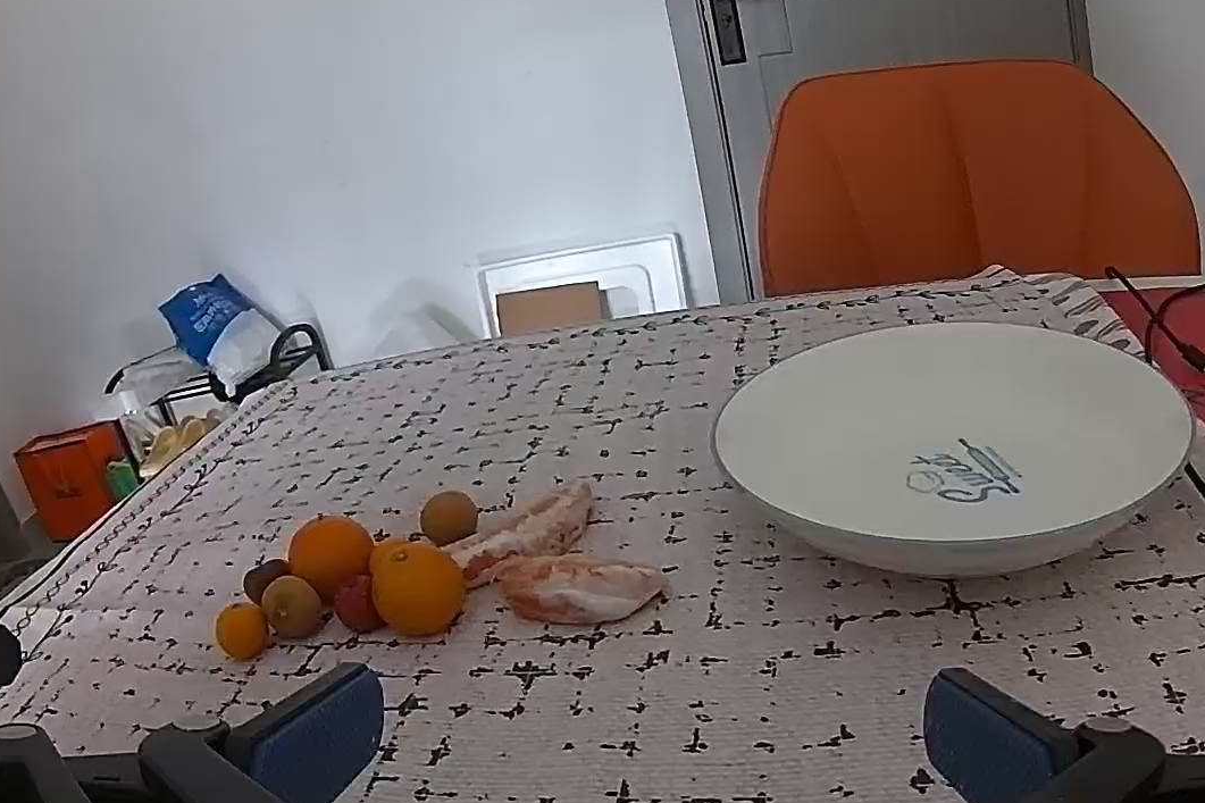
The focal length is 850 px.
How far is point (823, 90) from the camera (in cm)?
80.6
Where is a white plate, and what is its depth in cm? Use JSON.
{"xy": [923, 450], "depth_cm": 37.9}
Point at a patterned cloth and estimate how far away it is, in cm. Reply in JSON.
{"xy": [722, 747], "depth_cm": 25.3}
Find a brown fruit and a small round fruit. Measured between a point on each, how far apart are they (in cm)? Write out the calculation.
Brown fruit: at (293, 609), depth ≈ 34.0 cm
Small round fruit: at (419, 588), depth ≈ 32.4 cm
Gap in the image plane ≈ 6.4 cm
Depth gap = 34.0 − 32.4 = 1.6 cm
Distance = √(gap in the image plane² + depth gap²) = √(6.4² + 1.6²) = 6.6 cm
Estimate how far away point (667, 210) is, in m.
1.79
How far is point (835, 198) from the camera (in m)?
0.79
